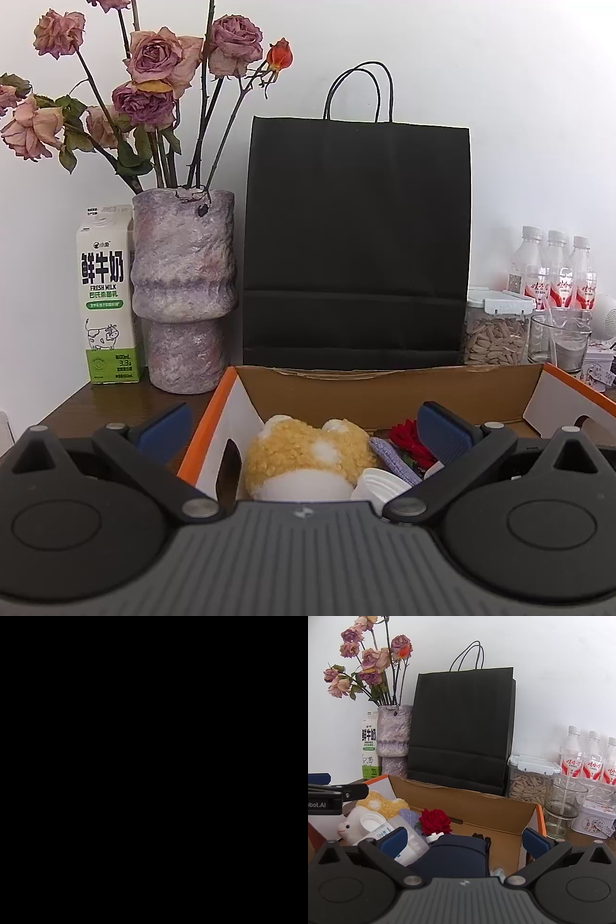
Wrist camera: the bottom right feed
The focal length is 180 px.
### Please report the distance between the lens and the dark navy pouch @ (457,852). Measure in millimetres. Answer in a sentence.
The camera's distance to the dark navy pouch @ (457,852) comes out to 154 mm.

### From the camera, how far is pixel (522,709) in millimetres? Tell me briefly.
The picture puts pixel (522,709) at a depth of 435 mm.

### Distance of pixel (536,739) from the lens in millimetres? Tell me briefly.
The camera is separated from pixel (536,739) by 437 mm.

